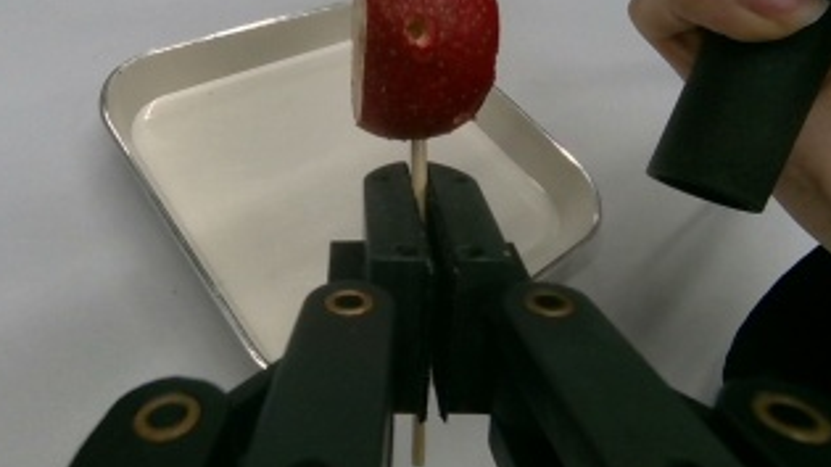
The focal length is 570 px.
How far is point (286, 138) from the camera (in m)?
0.226
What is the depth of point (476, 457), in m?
0.166
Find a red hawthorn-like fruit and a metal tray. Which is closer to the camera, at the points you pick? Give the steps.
Red hawthorn-like fruit: pixel (423, 1), depth: about 8.3 cm
Metal tray: pixel (225, 106), depth: about 23.0 cm
Comparison: 8.3 < 23.0
Closer to the camera: red hawthorn-like fruit
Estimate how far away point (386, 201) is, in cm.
9.5
